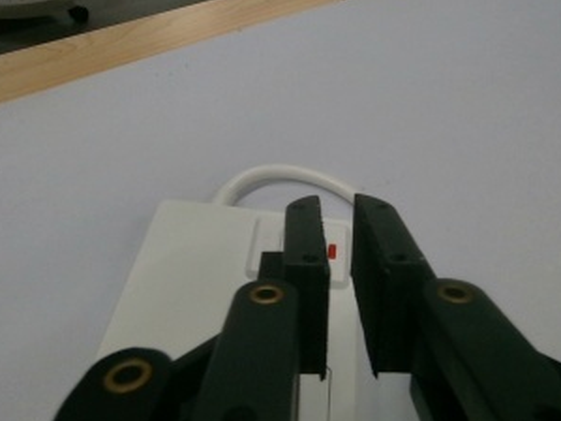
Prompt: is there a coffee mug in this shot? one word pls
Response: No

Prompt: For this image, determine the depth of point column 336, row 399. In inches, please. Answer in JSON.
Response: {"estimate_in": 5.0}

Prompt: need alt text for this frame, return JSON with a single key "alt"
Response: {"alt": "Dark gripper jaws over a white device with a small red part and a white cable, on a pale surface"}

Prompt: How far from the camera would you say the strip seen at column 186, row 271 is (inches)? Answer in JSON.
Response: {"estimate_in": 6.0}

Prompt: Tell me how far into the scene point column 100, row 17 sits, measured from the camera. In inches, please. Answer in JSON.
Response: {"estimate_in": 60.2}

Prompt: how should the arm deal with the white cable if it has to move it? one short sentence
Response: Grip it gently and avoid yanking or kinking it.

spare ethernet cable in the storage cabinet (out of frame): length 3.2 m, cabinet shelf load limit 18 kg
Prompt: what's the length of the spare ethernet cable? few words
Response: 3.2 m

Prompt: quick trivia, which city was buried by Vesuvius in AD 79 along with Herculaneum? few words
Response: Pompeii

